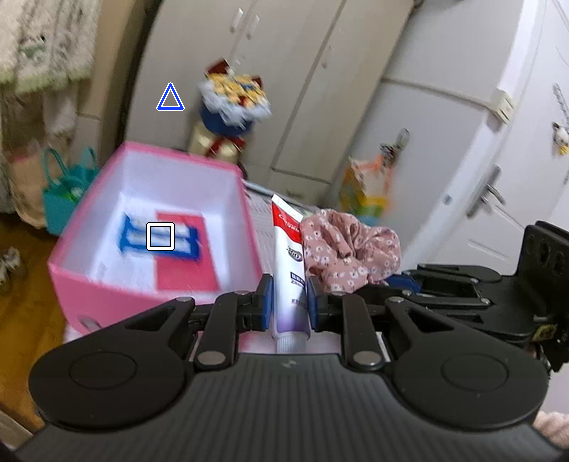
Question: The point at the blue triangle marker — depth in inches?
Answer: 36.6in.

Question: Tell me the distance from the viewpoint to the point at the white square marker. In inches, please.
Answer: 14.3in.

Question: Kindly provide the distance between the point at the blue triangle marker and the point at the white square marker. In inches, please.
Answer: 32.5in.

